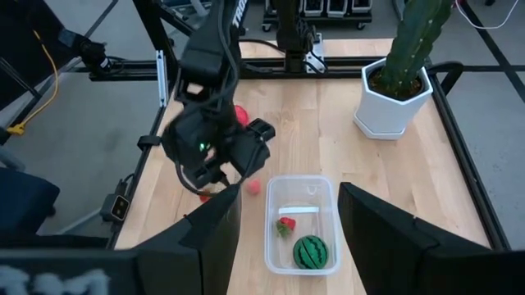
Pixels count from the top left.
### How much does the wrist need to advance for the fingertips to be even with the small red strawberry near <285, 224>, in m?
0.331 metres

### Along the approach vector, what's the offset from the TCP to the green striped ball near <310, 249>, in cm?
27.0 centimetres

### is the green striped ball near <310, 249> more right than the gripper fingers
yes

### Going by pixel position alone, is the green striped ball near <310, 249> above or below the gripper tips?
below

